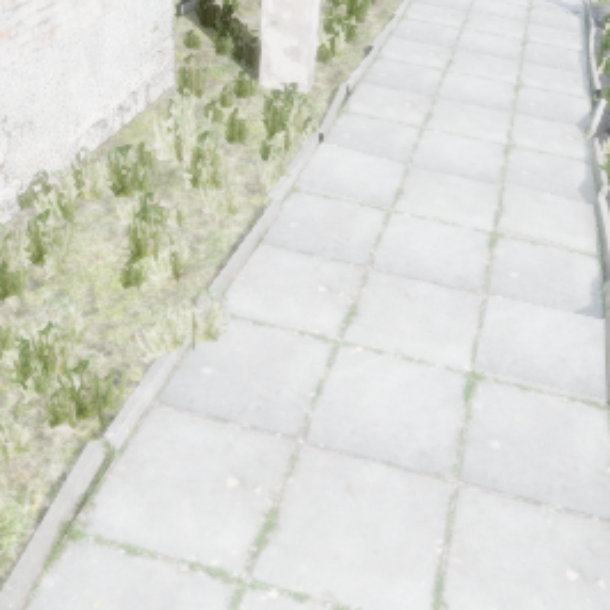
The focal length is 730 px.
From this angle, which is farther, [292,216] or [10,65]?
[292,216]

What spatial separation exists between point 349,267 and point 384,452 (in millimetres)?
1990

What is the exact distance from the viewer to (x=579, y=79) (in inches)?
401

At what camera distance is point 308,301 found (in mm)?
5778

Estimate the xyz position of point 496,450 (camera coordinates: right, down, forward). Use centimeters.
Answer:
(126, 94, 471)

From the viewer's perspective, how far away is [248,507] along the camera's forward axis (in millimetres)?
4268

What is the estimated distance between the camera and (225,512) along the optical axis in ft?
13.9

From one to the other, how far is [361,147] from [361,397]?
12.3 feet

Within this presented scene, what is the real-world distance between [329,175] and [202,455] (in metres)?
3.62

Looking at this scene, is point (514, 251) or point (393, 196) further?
point (393, 196)

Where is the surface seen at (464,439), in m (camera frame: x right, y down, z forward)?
(1.06, 0.87, 4.77)

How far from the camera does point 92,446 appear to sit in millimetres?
4359

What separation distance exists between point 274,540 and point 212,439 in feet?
2.67

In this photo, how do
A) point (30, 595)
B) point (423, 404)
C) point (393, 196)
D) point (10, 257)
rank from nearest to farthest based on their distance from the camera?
1. point (30, 595)
2. point (423, 404)
3. point (10, 257)
4. point (393, 196)

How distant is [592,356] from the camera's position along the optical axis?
17.8 feet

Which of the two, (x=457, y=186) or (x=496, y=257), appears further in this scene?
(x=457, y=186)

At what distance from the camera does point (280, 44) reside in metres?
8.64

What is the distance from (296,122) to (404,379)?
3844mm

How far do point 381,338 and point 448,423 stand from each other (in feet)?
2.99

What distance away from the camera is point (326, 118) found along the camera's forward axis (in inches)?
319

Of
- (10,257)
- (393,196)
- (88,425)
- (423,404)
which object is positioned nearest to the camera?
(88,425)

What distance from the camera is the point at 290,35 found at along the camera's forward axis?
8547mm

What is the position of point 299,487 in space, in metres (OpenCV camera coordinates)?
(-0.02, 1.08, 4.40)
